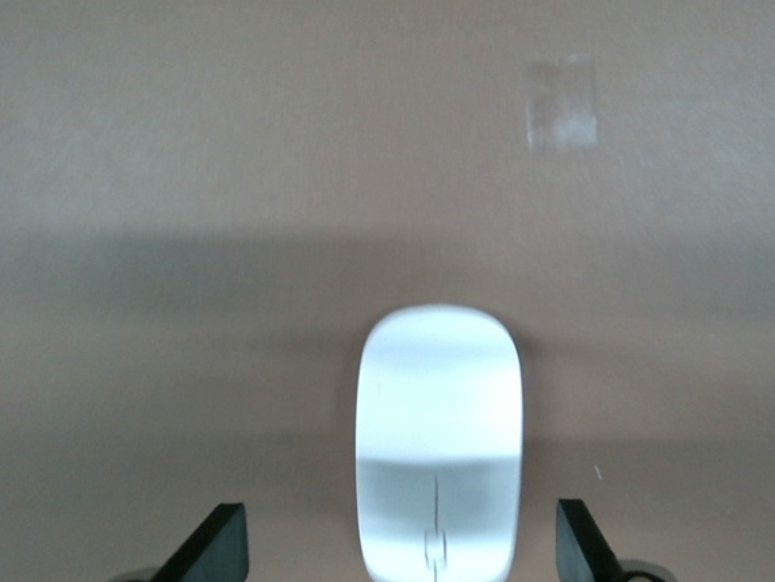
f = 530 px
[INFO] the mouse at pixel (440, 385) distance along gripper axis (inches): 1.1
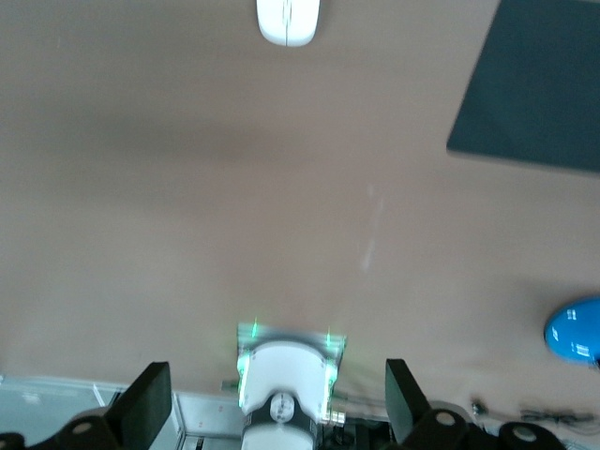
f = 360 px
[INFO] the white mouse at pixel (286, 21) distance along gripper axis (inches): 8.0
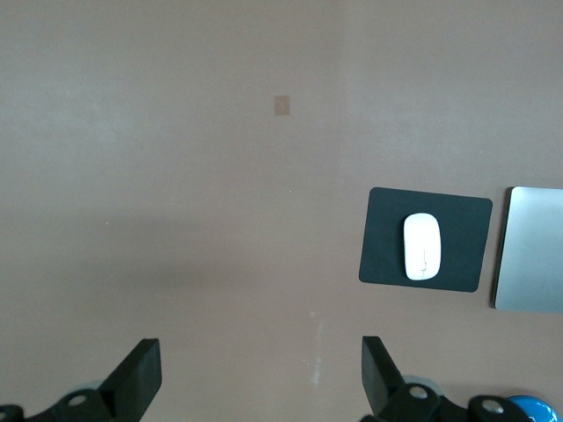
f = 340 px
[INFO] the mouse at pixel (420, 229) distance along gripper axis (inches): 15.1
